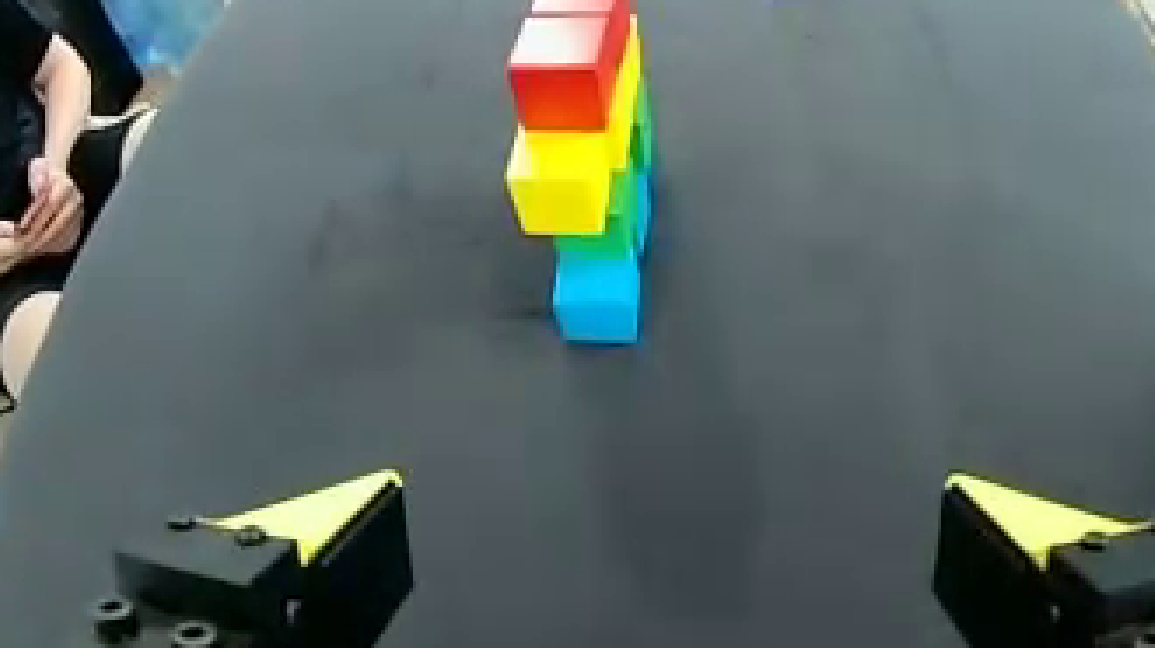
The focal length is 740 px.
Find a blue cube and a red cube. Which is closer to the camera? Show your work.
Blue cube: at (603, 288), depth ≈ 28.5 cm
Red cube: at (561, 64), depth ≈ 23.8 cm
Compare the depths: 23.8 < 28.5
Closer: red cube
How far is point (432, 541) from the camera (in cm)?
25.4
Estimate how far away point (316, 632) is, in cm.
6.9
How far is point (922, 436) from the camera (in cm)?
27.1
